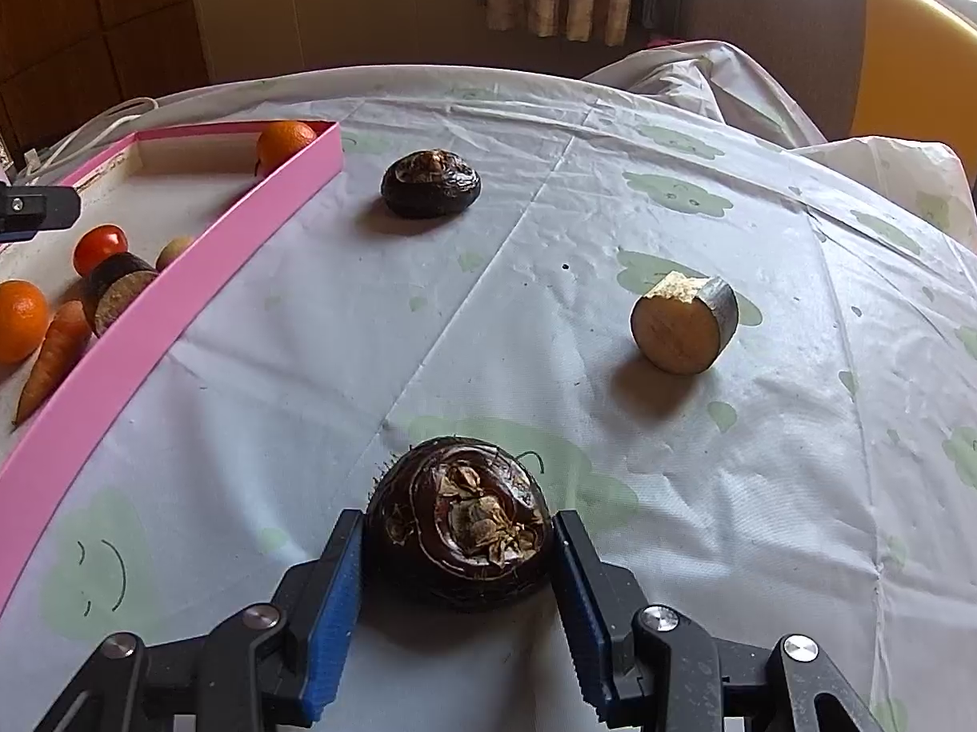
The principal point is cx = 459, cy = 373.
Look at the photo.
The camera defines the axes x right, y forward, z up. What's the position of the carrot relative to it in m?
-0.159, 0.153, 0.025
